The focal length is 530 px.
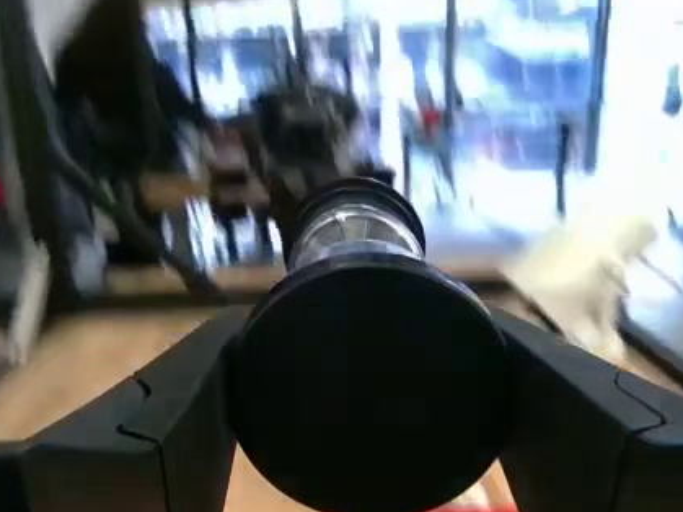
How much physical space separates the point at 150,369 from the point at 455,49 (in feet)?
14.271

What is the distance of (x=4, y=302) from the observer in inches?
30.04

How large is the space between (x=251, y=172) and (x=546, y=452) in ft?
1.592

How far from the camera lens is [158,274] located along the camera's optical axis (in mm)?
871

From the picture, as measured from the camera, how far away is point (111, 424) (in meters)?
0.060

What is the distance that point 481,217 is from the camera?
3.888m

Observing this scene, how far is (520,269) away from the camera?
1.945ft

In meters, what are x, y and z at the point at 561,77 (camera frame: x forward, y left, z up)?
(4.090, -1.683, 1.370)

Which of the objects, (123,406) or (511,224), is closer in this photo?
(123,406)

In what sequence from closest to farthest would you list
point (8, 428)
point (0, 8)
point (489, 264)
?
1. point (8, 428)
2. point (0, 8)
3. point (489, 264)

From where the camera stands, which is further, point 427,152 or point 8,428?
point 427,152

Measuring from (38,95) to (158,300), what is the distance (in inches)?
12.41

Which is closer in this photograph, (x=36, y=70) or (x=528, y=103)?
(x=36, y=70)

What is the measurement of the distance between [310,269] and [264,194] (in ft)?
1.468

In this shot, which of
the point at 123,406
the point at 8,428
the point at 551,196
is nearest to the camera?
the point at 123,406

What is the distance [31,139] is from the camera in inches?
26.31

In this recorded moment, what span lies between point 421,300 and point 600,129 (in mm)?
4680

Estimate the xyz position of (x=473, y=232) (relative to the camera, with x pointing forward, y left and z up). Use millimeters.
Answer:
(3652, -894, 164)

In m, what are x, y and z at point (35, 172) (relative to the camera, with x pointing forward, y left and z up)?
(0.680, 0.406, 0.111)

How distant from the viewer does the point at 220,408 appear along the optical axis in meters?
0.081

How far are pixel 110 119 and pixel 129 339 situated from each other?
1.398 metres

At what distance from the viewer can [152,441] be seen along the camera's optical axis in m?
0.057

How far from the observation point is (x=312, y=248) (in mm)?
124
